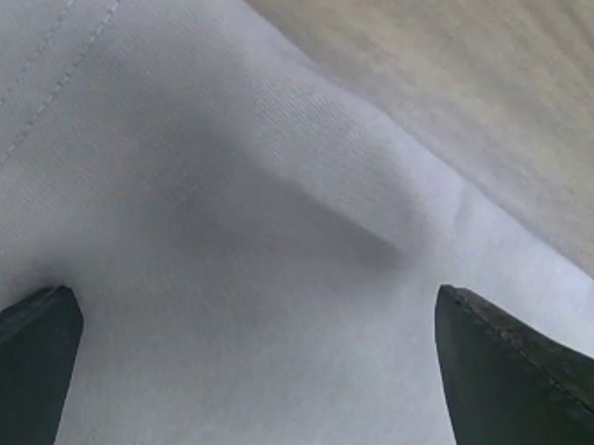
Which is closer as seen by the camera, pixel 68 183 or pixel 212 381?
pixel 68 183

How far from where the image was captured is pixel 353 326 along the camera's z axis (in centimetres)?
17.2

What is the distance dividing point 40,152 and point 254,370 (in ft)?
0.232

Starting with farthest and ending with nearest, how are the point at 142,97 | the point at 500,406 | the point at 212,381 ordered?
the point at 212,381, the point at 142,97, the point at 500,406

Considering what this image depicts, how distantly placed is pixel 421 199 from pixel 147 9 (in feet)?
0.249

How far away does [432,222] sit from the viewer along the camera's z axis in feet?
0.561

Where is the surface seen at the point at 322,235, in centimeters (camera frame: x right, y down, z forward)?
(0.6, 0.3, 16.4)

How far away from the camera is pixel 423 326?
0.583ft

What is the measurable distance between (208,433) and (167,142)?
0.072 m

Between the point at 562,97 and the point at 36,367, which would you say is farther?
the point at 562,97

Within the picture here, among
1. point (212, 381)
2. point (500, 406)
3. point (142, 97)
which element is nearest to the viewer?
point (500, 406)

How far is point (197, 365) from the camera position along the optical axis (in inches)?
6.45

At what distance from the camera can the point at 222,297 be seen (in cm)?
16.1

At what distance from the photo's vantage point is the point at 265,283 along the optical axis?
0.163 metres

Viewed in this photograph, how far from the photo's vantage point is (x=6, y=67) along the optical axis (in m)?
0.137

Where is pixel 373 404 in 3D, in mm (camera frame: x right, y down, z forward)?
(19, 47, 180)

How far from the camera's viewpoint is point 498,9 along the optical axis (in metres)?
0.161

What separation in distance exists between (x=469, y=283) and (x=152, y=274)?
0.079 meters

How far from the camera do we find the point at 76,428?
0.160 metres

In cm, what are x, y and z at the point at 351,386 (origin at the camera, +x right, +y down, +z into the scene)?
(1.4, 4.2, 17.7)

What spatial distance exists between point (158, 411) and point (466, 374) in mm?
74

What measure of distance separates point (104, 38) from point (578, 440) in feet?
0.366

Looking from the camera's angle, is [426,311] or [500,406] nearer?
[500,406]
